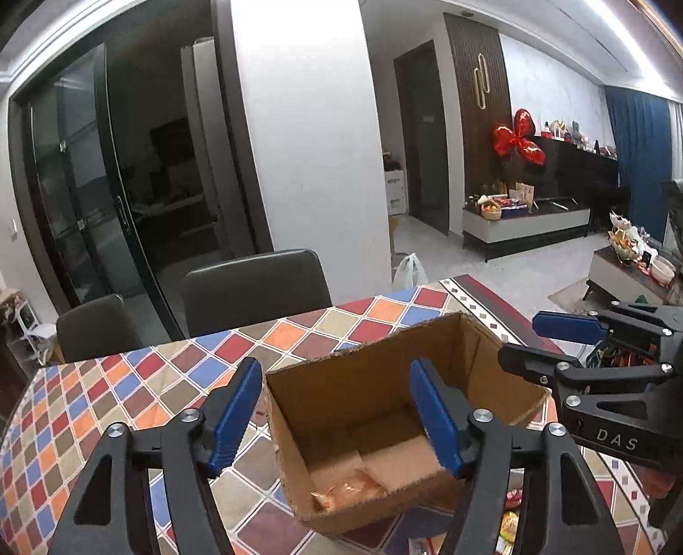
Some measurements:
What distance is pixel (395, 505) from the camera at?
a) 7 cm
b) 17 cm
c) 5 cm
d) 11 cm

b) 17 cm

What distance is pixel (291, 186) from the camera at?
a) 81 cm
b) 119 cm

b) 119 cm

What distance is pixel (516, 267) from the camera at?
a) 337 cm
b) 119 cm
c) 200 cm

c) 200 cm

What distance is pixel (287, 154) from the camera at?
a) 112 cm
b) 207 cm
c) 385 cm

a) 112 cm

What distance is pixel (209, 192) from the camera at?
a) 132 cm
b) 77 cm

a) 132 cm

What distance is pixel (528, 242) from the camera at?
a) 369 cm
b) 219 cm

b) 219 cm

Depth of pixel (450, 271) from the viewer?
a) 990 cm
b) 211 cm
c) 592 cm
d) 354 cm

b) 211 cm

